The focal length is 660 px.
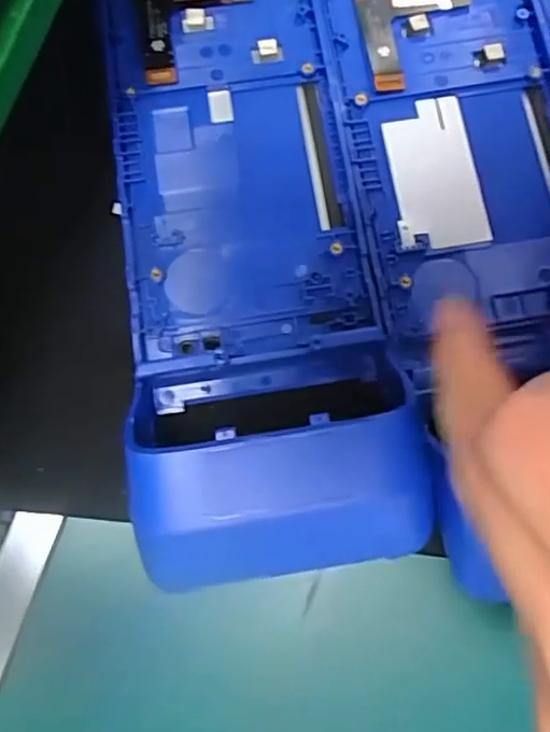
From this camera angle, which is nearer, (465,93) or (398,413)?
(398,413)

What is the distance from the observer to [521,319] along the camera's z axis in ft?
0.722

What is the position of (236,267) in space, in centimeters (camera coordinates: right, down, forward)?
(-1.3, -3.4, 22.3)

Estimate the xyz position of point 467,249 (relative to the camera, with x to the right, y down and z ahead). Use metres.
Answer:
(0.066, -0.040, 0.223)

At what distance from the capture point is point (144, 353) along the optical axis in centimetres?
21.5

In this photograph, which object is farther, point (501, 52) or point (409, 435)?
point (501, 52)

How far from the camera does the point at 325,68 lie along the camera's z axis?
9.13 inches

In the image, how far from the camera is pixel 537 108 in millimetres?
232

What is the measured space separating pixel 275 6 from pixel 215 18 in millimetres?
23

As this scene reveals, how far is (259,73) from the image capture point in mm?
234

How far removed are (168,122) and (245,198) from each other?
40mm

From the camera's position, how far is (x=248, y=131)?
0.233 meters

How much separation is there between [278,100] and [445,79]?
0.204ft

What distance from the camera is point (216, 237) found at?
22.5 centimetres

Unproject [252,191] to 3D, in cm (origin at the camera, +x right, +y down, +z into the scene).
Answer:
(-0.8, -6.2, 22.9)

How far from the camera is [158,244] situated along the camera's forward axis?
0.223 meters

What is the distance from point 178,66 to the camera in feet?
0.765

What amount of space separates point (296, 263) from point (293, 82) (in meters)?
0.070

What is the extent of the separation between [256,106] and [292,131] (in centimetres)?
1.7

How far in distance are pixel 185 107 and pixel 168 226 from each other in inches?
1.85

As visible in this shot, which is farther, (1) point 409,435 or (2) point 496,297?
(2) point 496,297
